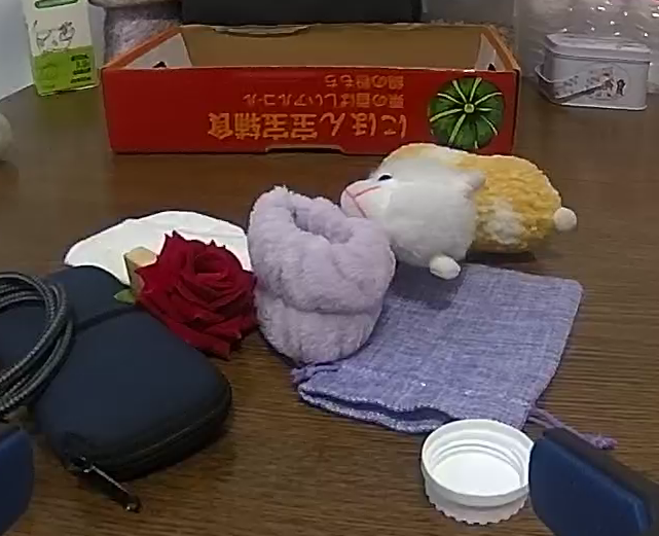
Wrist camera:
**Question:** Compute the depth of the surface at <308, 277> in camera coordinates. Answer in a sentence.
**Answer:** In this image, the depth of the surface at <308, 277> is roughly 30.9 cm.

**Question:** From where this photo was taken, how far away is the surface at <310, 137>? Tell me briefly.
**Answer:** The surface at <310, 137> is at a depth of 58.6 cm.

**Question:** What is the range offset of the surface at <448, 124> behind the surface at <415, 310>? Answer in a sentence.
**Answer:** How much farther the surface at <448, 124> is than the surface at <415, 310> from the camera: 20.1 cm.

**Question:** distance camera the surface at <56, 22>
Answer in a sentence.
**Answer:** The camera sees the surface at <56, 22> at a depth of 79.2 cm.

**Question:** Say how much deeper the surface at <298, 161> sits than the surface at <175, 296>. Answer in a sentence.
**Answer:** Relative to the surface at <175, 296>, the surface at <298, 161> is further back by 25.1 cm.

